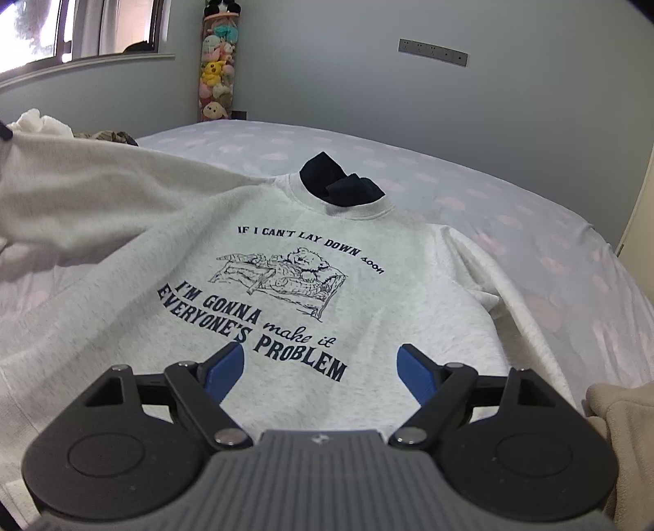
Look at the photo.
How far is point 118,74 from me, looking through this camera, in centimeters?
119.4
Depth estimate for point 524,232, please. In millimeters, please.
579
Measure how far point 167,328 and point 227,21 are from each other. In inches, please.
87.1
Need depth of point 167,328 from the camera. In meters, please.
0.248
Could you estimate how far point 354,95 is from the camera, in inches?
65.7
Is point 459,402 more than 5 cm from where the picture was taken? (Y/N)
Y
